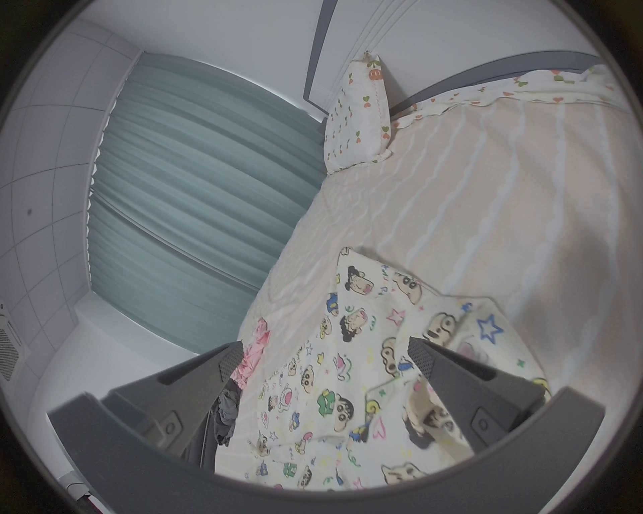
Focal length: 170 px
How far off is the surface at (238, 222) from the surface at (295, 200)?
55.7 cm.
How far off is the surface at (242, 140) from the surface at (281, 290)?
130.0 cm.
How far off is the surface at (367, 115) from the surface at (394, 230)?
45.2 cm.
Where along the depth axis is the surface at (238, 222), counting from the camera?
147.0 cm.
